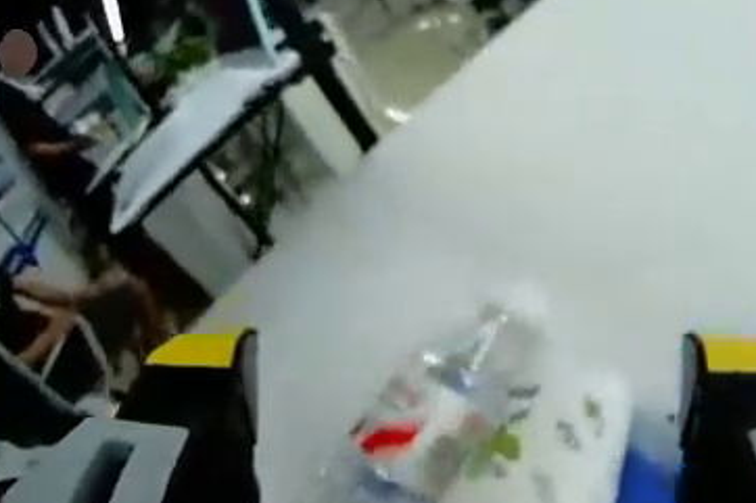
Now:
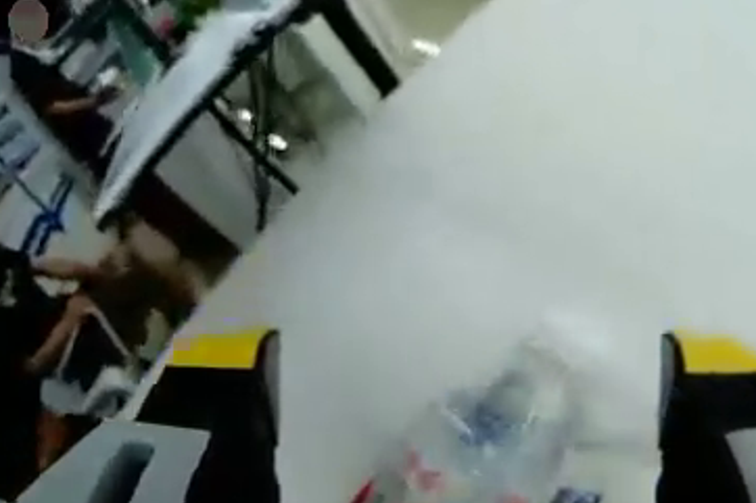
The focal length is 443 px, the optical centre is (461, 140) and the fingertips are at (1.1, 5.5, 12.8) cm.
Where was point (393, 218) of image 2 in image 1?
[380, 242]
